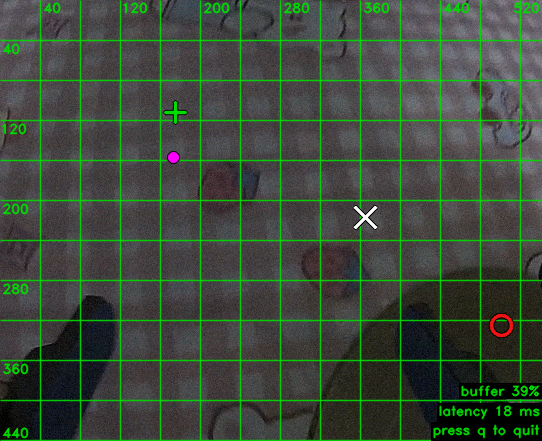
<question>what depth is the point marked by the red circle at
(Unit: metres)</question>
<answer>Its depth is about 0.135 m.</answer>
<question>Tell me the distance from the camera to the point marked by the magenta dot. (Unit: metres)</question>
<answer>The camera is 0.223 m from the point marked by the magenta dot.</answer>
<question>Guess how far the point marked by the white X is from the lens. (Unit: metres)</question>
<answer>It's about 0.223 m away.</answer>
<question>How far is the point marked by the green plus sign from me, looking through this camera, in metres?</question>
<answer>Around 0.235 m.</answer>
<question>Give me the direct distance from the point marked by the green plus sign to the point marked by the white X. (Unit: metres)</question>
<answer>It's about 0.116 m.</answer>
